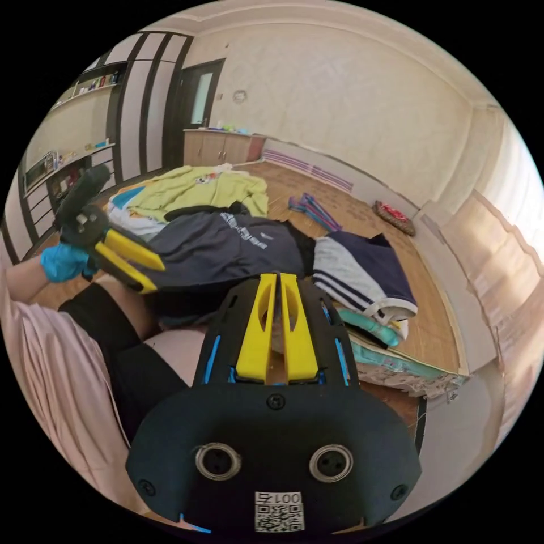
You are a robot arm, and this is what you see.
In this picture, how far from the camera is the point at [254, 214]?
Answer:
approx. 757mm
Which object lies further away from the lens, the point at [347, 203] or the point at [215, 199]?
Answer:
the point at [347, 203]
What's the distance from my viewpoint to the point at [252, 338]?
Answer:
approx. 71mm
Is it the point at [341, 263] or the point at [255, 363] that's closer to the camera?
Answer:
the point at [255, 363]
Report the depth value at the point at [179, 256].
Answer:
approx. 424mm
